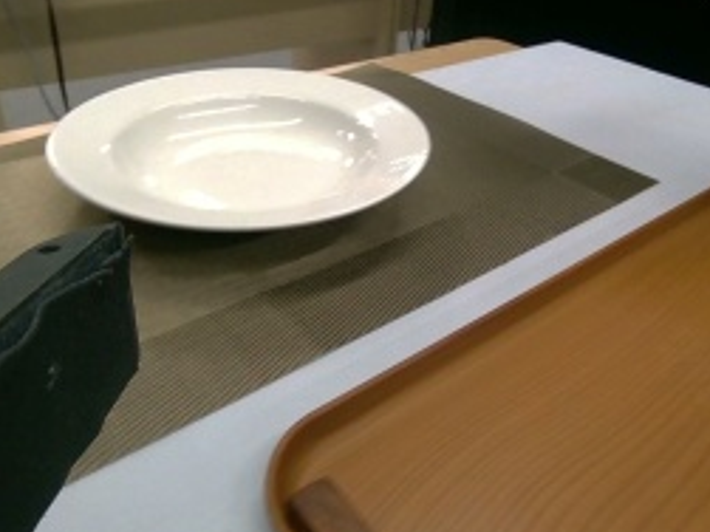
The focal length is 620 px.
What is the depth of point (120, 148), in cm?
35.5
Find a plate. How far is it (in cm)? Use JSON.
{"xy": [236, 148], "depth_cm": 39.9}
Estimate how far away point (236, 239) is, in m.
0.329
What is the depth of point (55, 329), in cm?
7.0
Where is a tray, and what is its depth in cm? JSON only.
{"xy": [567, 445], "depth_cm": 22.3}
